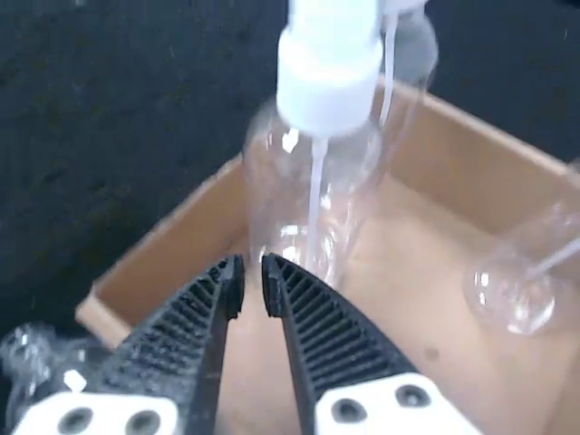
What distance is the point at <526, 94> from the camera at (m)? The camera is 0.254 metres from the point at <526, 94>.
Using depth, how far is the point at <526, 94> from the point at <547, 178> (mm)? I'd say 113 millimetres.
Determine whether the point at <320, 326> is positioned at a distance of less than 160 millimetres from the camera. Yep
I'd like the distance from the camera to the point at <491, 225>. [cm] Maybe 20.0 centimetres.
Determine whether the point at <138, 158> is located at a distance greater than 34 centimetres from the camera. Nope
